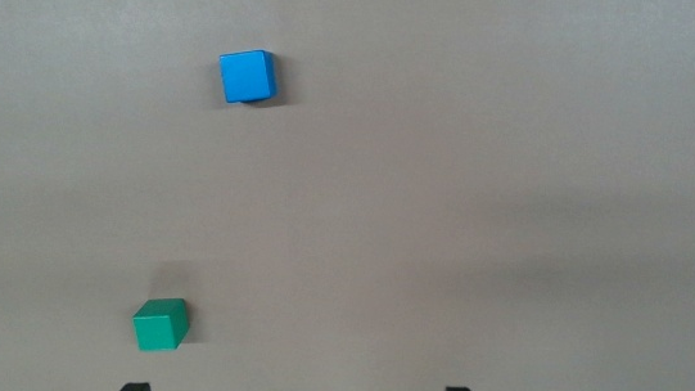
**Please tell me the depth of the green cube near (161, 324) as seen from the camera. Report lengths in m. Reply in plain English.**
The green cube near (161, 324) lies at roughly 0.606 m from the camera.

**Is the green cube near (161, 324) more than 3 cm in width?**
yes

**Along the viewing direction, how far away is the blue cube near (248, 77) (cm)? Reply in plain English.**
Relative to the camera, the blue cube near (248, 77) sits at a depth of 52.7 cm.

